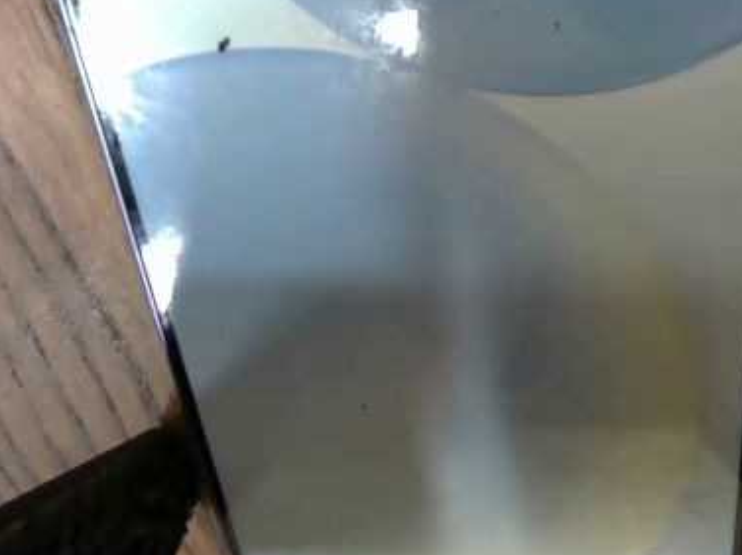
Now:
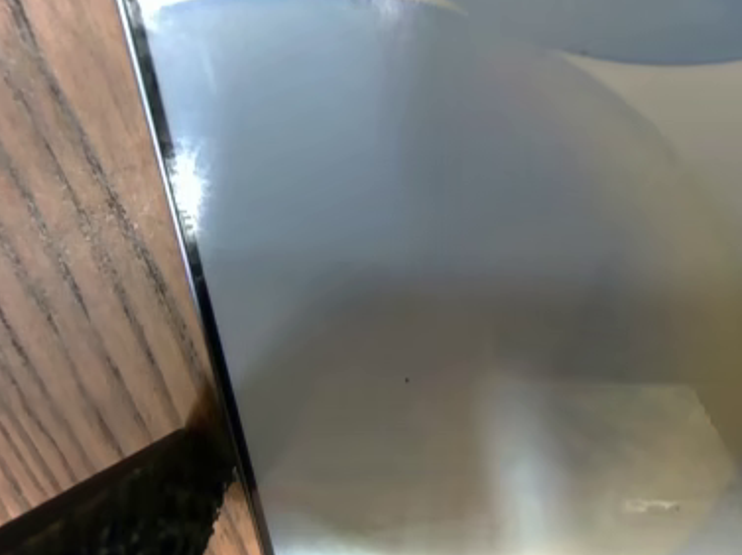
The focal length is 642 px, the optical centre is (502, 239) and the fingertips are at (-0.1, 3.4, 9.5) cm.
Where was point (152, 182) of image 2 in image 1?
[101, 235]
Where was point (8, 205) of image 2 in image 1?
out of view
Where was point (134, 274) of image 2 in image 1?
[91, 324]
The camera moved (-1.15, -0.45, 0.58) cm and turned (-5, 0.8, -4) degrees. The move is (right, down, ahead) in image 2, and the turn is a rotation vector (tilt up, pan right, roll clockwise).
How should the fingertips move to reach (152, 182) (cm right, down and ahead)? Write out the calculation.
Same point in image 1: (101, 235)
Lens distortion: small
With the camera's turn undone = (101, 235) rotated by (5, -0.8, 4) degrees = (89, 150)
Parallax in x = 89 - 152 = -63 px
Pixels from centre = 89 - 502 = -413 px
Depth = (focal length * move right - pixels from centre * move ahead) / parallax = (642 * (-1.15) - (-413) * 0.58) / (-63) = (-738.3 - (-239.54)) / (-63) = -498.76 / (-63) = 7.9 cm
Right of the camera = (x - centre x) * depth / focal length = (152 - 502) * 7.9 / 642 = -4.3 cm
Down from the camera = (y - centre y) * depth / focal length = (182 - 239) * 7.9 / 642 = -0.7 cm
From the fingertips = (right, down, depth) - fingertips = (-4.3, -0.7, 7.9) - (-0.1, 3.4, 9.5) = (-4.2, -4.1, -1.6) cm
Between the fingers? no
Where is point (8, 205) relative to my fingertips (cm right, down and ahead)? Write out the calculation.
Same point in image 1: out of view, so can't triangulate
Depth ≈ 7.9 cm
Right of the camera = (x - centre x) * depth / focal length = (8 - 502) * 7.9 / 642 = -6.1 cm
Down from the camera = (y - centre y) * depth / focal length = (205 - 239) * 7.9 / 642 = -0.4 cm
From the fingertips = (right, down, depth) - fingertips = (-6.1, -0.4, 7.9) - (-0.1, 3.4, 9.5) = (-6.0, -3.8, -1.6) cm
Between the fingers? no
